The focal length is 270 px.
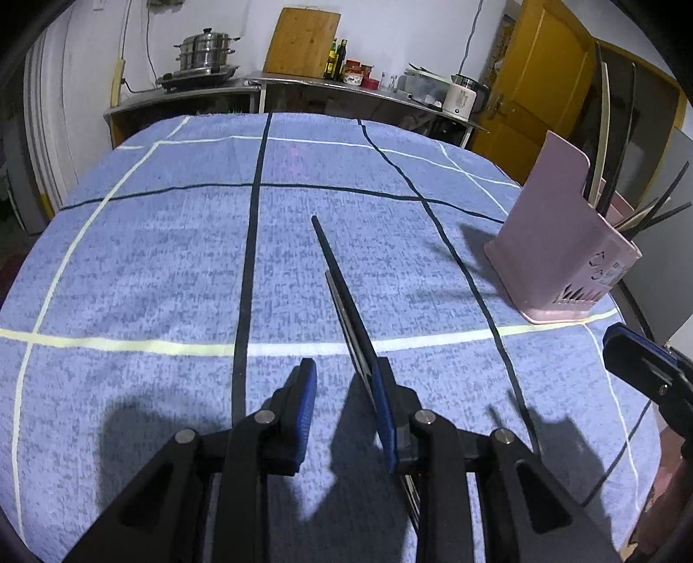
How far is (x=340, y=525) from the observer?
0.268 ft

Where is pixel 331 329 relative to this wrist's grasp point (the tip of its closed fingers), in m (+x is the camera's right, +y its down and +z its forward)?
(-0.005, -0.017, 0.014)

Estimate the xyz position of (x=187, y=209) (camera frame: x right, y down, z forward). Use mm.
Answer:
(-125, -71, 181)

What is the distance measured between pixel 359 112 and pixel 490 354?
152.2 centimetres

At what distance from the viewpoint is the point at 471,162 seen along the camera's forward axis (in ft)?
1.48

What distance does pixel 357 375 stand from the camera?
13.0 centimetres

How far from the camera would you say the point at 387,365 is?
0.367ft

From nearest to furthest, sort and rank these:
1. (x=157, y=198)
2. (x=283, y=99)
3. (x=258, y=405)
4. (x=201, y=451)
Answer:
(x=201, y=451) → (x=258, y=405) → (x=157, y=198) → (x=283, y=99)

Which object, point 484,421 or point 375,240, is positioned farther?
point 375,240

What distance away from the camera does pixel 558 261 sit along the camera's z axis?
6.00 inches

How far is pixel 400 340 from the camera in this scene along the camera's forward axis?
5.85 inches

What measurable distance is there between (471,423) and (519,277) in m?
0.14

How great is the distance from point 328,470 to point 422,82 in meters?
1.58

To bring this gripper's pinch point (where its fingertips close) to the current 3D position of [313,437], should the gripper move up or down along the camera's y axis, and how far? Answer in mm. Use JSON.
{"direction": "down", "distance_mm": 27}

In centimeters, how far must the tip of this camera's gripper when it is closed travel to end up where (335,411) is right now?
2.3

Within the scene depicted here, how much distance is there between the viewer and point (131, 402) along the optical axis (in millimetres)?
90

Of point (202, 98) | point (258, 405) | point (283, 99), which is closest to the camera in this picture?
point (258, 405)

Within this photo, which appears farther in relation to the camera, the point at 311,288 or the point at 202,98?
the point at 202,98

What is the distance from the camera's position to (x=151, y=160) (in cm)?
22.9

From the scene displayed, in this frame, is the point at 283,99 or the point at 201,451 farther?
the point at 283,99

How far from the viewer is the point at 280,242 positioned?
0.18 meters

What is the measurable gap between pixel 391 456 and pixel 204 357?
9.8 centimetres

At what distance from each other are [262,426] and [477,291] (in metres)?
0.18

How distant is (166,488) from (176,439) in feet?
0.06

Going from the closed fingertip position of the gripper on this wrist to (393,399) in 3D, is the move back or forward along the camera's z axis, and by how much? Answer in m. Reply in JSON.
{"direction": "back", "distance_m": 0.041}

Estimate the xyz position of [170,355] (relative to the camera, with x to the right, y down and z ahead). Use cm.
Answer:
(-8.7, 2.9, 11.2)

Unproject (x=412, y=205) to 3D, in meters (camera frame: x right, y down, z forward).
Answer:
(0.070, -0.091, 0.248)
